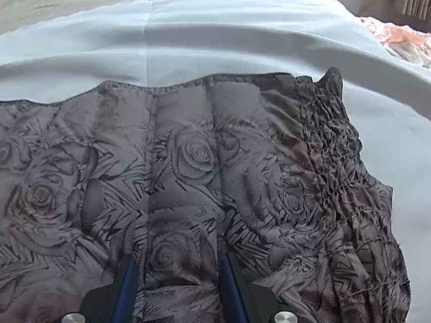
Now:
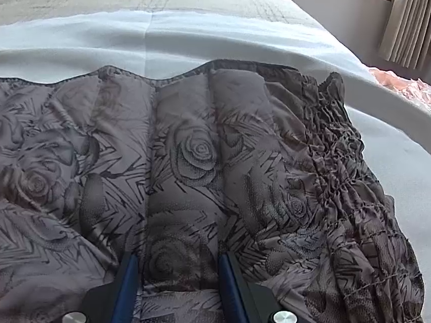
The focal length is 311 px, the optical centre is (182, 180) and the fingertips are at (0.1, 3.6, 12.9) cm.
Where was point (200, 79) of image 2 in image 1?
[199, 90]
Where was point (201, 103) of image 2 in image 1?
[200, 112]
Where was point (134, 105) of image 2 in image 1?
[131, 113]
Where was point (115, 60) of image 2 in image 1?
[117, 62]
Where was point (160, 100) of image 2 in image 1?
[160, 107]
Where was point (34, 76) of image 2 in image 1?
[41, 89]
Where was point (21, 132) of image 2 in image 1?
[29, 152]
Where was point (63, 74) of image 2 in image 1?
[67, 86]
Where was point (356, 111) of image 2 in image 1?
[360, 90]
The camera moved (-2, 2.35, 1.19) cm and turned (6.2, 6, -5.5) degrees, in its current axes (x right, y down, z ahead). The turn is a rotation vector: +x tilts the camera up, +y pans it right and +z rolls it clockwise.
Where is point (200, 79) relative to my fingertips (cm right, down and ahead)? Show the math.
In image 1: (199, 90)
Lens distortion: small
Without the rotation = (199, 90) rotated by (-6.2, -6, 5.5) degrees = (173, 126)
Shift in y = 126 - 79 = 47 px
Pixels from centre = 126 - 180 = -54 px
Depth = (focal length * move down - pixels from centre * move ahead) / shift = (311 * 2.35 - (-54) * 1.19) / 47 = (730.85 - (-64.26)) / 47 = 795.11 / 47 = 16.9 cm
Right of the camera ~ 1.0 cm
Down from the camera ~ -5.7 cm
From the fingertips = (right, down, depth) - fingertips = (1.0, -5.7, 16.9) - (0.1, 3.6, 12.9) = (0.9, -9.3, 4.0) cm
Between the fingers? no
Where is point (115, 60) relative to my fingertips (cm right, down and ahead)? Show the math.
In image 1: (117, 62)
Lens distortion: noticeable, but triangulation still works here
Without the rotation = (117, 62) rotated by (-6.2, -6, 5.5) degrees = (95, 90)
Shift in y = 90 - 60 = 30 px
Pixels from centre = 90 - 180 = -90 px
Depth = (focal length * move down - pixels from centre * move ahead) / shift = (311 * 2.35 - (-90) * 1.19) / 30 = (730.85 - (-107.1)) / 30 = 837.95 / 30 = 27.9 cm
Right of the camera ~ -6.4 cm
Down from the camera ~ -11.5 cm
From the fingertips = (right, down, depth) - fingertips = (-6.4, -11.5, 27.9) - (0.1, 3.6, 12.9) = (-6.5, -15.1, 15.0) cm
Between the fingers? no
